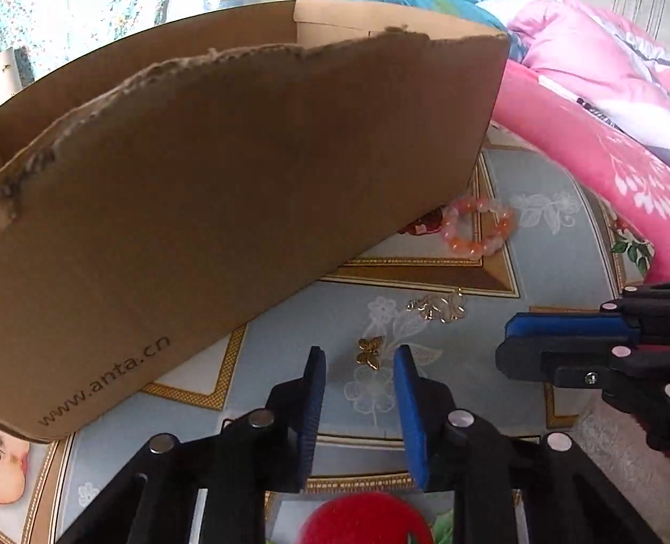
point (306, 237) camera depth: 5.2in
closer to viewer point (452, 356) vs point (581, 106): point (452, 356)
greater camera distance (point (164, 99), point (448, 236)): point (448, 236)
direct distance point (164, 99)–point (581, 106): 21.5in
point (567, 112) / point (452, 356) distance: 13.8in
